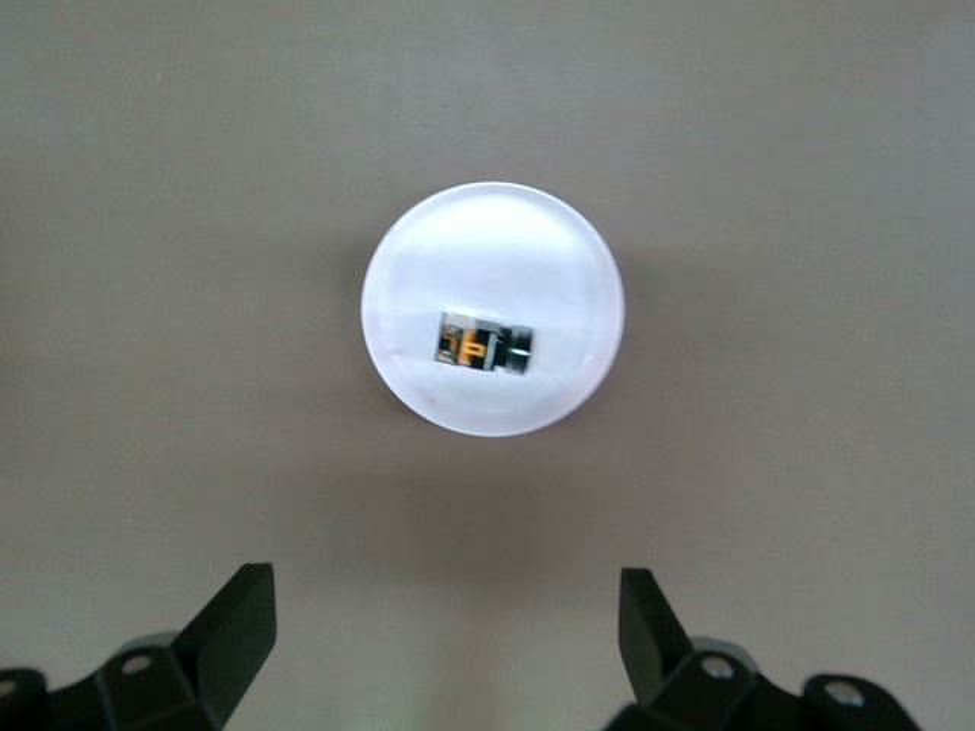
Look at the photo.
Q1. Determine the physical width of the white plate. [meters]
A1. 0.185

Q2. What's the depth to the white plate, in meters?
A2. 0.422

